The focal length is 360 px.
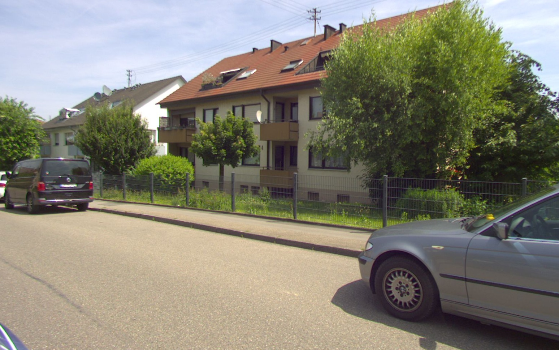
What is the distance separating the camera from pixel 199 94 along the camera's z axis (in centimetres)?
2656

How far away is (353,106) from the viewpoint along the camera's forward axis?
39.3 feet

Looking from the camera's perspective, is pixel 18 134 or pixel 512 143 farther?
pixel 18 134

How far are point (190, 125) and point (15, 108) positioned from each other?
23.5m

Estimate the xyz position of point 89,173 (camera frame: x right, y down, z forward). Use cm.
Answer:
(-718, -8, 1393)

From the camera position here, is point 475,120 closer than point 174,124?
Yes

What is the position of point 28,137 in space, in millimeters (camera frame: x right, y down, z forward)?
(-25990, -3785, 38417)

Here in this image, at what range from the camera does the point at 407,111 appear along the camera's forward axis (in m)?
10.8

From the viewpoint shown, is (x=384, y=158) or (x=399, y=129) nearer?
(x=399, y=129)

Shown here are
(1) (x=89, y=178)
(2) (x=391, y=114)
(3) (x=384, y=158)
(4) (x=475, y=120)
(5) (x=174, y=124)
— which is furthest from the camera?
(5) (x=174, y=124)

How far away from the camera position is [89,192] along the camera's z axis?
13.8m

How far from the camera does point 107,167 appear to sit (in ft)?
76.5

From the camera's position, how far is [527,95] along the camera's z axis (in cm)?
1182

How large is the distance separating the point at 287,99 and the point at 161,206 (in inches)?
458

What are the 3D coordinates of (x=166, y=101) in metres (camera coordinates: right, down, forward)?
(-8.93, -5.66, 28.83)

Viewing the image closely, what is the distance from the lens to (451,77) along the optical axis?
10179mm

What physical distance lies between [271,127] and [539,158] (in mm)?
13189

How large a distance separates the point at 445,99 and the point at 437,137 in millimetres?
1283

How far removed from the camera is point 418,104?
1096 centimetres

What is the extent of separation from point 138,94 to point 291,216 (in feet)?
107

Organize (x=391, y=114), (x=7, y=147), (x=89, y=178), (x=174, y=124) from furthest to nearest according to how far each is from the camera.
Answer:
(x=7, y=147) > (x=174, y=124) > (x=89, y=178) > (x=391, y=114)

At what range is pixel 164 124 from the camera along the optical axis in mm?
29187

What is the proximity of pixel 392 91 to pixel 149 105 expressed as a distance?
28.2 m
